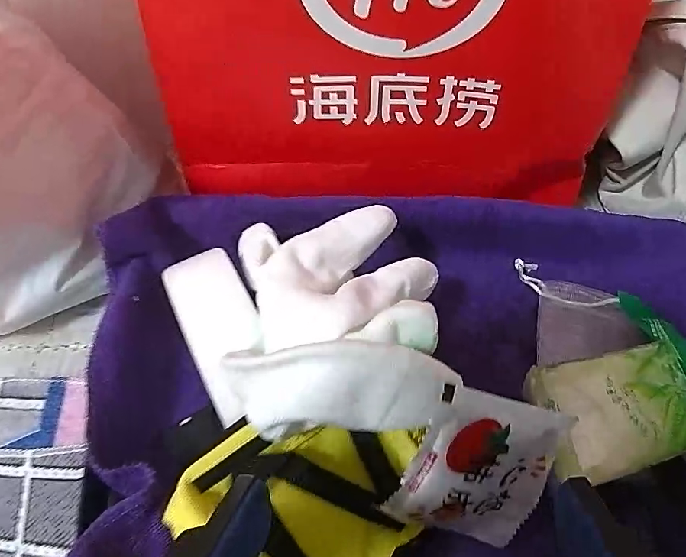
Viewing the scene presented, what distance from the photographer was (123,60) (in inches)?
9.23

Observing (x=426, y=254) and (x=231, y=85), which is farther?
(x=426, y=254)

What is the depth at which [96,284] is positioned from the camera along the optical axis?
23.3 cm

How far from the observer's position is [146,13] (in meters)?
0.171

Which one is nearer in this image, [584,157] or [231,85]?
[231,85]

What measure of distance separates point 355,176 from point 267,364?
0.141m

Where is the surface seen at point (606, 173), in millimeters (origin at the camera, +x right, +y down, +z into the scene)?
(178, -80, 286)

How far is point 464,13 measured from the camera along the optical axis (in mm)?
171

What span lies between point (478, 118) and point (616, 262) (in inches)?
4.61

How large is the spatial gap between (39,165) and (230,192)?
4.22 inches

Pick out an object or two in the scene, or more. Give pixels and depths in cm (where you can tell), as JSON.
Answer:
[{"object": "mesh drawstring bag", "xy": [574, 320]}, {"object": "white strawberry sachet", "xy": [474, 473], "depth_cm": 14.3}, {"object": "white glove", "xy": [337, 297], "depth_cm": 15.0}, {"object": "purple towel", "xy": [574, 259], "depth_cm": 24.2}, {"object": "pale green tissue pack", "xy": [627, 412], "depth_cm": 15.3}, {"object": "red Haidilao bag", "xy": [406, 7], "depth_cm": 17.1}]

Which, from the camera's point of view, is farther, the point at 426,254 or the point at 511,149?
the point at 426,254

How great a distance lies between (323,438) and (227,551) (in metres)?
0.073

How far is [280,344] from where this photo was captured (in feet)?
0.464

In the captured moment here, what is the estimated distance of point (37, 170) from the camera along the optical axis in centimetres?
18.1

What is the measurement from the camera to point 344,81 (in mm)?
200

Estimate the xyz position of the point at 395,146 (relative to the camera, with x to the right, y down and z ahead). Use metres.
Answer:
(0.024, -0.066, 0.227)

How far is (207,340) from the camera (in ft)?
0.552
